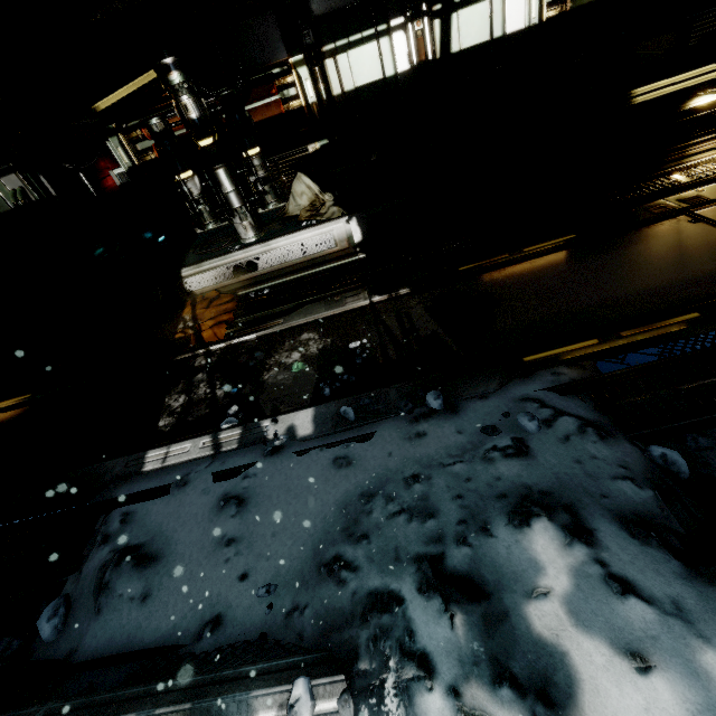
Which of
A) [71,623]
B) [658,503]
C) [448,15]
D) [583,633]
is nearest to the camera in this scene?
[583,633]

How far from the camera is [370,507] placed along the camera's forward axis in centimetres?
218

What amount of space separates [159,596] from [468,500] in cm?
197

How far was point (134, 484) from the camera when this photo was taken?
122 inches

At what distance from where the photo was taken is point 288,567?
2.12 meters

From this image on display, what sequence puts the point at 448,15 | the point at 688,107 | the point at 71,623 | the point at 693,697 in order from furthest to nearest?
the point at 448,15 → the point at 688,107 → the point at 71,623 → the point at 693,697

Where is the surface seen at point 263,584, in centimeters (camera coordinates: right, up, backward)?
(-55, -131, -208)

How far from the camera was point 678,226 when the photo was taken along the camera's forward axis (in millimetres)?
3775

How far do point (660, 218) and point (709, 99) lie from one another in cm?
289

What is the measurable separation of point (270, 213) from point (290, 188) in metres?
0.65

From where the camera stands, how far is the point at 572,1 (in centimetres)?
560

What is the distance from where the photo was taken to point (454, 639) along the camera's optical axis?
4.11 feet

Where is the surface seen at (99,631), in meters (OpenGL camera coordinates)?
(-1.55, -1.63, -2.14)

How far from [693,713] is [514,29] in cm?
802

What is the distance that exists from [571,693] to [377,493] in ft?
4.26

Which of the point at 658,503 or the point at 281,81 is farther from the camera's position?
the point at 281,81

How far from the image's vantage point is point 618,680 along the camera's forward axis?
111cm

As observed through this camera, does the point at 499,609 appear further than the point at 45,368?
No

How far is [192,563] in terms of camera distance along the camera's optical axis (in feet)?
7.67

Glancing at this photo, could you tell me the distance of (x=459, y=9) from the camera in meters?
5.56

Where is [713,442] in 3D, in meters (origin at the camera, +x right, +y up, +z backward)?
(2.05, -0.49, -2.07)

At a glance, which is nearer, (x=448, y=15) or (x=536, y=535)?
(x=536, y=535)

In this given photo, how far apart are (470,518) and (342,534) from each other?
0.76 meters
